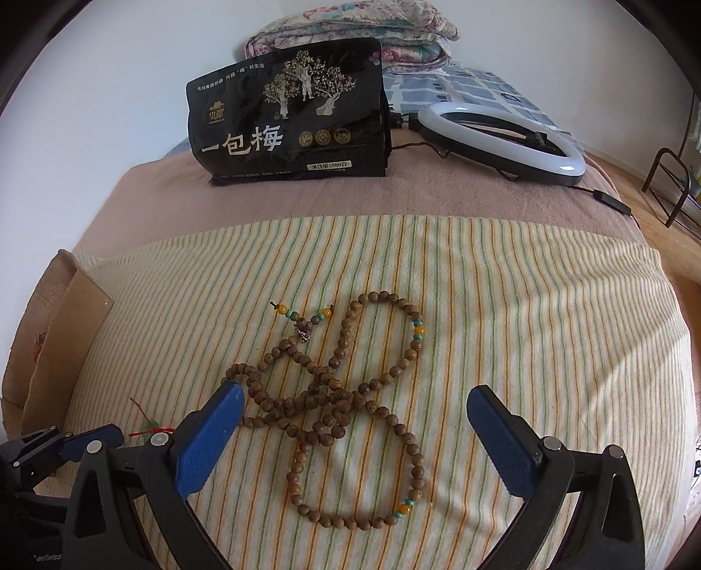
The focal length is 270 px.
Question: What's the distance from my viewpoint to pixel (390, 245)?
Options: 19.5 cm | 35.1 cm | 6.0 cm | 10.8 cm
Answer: 19.5 cm

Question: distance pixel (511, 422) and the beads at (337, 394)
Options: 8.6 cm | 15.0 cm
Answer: 8.6 cm

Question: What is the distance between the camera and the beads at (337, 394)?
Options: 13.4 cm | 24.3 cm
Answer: 13.4 cm

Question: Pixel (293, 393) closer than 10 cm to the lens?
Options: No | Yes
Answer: No

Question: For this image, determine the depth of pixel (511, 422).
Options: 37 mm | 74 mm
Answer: 74 mm

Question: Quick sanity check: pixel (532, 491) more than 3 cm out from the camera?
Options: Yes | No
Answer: Yes

